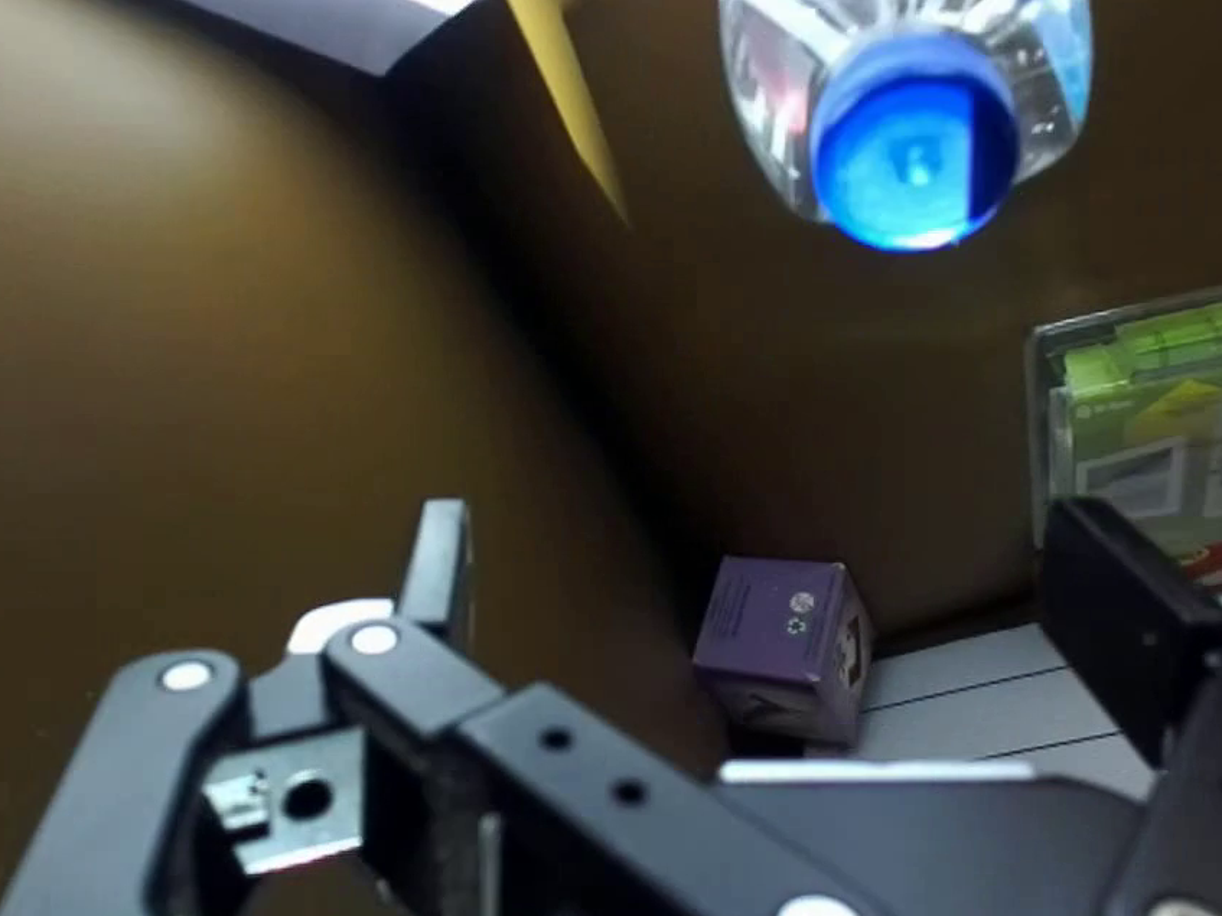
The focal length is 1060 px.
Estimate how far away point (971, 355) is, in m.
0.39
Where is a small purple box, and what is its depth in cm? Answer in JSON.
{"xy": [784, 645], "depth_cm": 46.6}
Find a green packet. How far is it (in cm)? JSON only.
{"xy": [1199, 420], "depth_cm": 36.2}
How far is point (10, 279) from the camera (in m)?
0.21
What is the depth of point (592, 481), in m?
0.45
